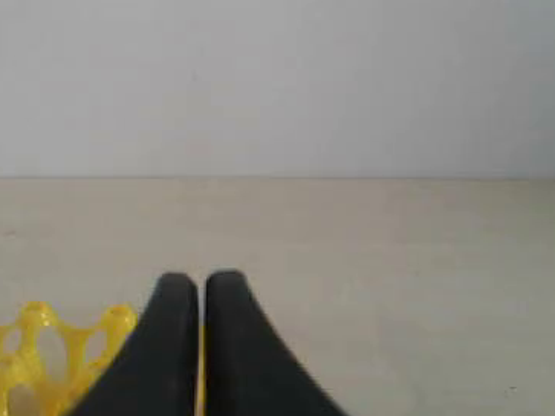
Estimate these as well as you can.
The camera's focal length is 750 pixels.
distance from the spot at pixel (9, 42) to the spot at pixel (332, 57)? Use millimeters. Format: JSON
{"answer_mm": 285}
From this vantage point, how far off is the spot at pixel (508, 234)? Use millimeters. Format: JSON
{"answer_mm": 641}
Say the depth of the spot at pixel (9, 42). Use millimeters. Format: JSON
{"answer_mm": 634}
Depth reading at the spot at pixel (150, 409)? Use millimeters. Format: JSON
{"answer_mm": 81}
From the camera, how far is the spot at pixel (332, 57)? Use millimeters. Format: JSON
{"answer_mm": 666}
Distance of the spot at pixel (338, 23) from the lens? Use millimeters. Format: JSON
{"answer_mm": 652}
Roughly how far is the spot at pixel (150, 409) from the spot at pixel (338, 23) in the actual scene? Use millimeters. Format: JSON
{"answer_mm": 603}
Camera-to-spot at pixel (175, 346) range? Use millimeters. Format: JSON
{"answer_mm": 94}
